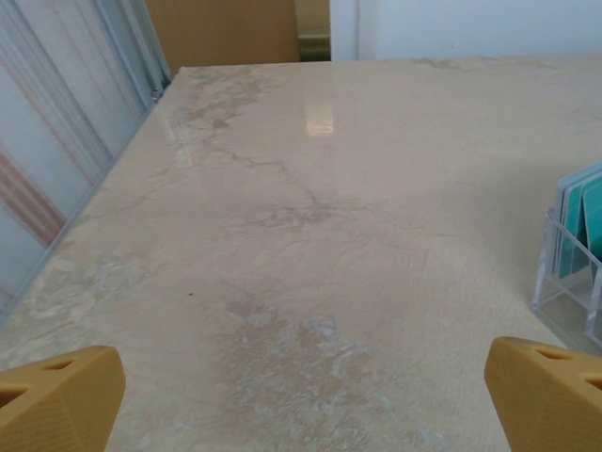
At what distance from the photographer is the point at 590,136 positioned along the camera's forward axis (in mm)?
312

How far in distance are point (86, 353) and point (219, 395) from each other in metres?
0.136

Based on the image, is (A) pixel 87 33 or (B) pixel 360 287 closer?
(B) pixel 360 287

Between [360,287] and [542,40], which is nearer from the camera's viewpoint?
[360,287]

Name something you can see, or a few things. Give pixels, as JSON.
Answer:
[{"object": "tray", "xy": [562, 299]}]

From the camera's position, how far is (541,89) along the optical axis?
0.365 meters

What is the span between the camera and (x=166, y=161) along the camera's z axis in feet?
1.159

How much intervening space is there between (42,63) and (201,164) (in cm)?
17.6

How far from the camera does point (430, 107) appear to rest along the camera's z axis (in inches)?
14.35

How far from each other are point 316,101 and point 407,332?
0.270 meters

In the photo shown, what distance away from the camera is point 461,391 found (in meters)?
0.192

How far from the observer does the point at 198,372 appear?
0.214 metres

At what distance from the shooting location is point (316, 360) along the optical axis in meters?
0.212

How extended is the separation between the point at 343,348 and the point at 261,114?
26.7 centimetres

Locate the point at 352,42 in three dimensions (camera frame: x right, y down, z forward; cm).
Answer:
(7.5, -24.6, 49.6)

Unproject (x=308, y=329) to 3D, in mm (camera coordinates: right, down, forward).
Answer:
(7, 65, 225)

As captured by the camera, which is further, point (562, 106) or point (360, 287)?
point (562, 106)

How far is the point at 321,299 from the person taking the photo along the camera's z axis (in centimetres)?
23.7
